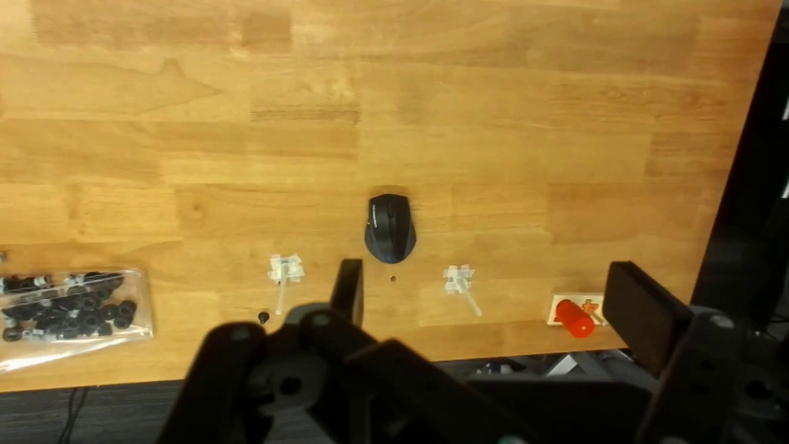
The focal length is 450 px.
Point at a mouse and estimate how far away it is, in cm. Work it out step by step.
Position in the image: (390, 233)
Endpoints: (387, 262), (396, 195)
Size in the image = √((396 - 387)² + (262 - 195)²) = 68 px
Physical size ≈ 9.3 cm
Distance from the camera = focal length · physical size / size in the image = 450 · 9.3 / 68 = 61.5 cm
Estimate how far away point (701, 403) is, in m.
0.080
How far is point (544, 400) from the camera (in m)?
0.090
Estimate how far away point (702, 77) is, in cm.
63.4
